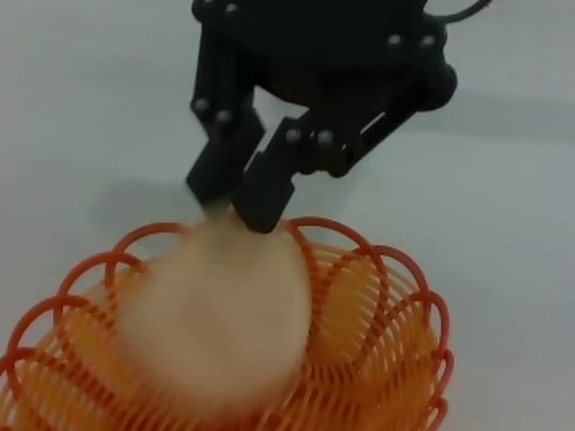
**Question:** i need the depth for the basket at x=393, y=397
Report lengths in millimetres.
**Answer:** 356 millimetres.

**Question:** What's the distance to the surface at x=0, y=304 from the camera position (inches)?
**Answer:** 16.4 inches.

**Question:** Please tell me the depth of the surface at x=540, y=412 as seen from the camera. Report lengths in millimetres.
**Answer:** 399 millimetres.

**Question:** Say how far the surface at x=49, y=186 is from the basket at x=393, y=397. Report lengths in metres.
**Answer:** 0.227 metres.

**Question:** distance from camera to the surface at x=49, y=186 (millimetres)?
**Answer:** 497 millimetres.

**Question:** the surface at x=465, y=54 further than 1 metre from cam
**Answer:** No.

